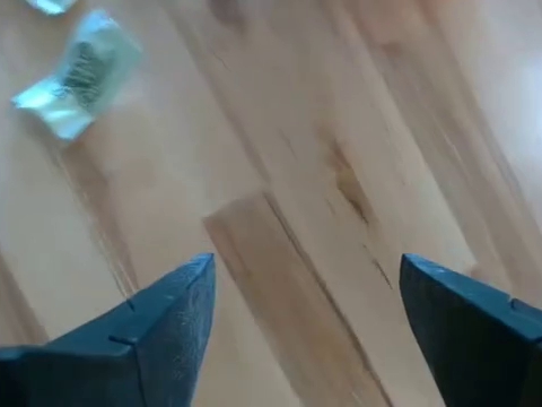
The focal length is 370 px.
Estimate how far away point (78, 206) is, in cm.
17.8
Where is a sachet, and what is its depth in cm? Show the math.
Position in the image: (75, 74)
Edges: (43, 121), (122, 29)
Apparent size = √((122 − 43)² + (121 − 29)²) = 121 px
Real size ≈ 6.2 cm
Depth = focal length × real size ÷ apparent size = 370 × 6.2 ÷ 121 = 19.0 cm
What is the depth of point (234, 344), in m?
0.189
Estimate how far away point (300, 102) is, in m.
0.205
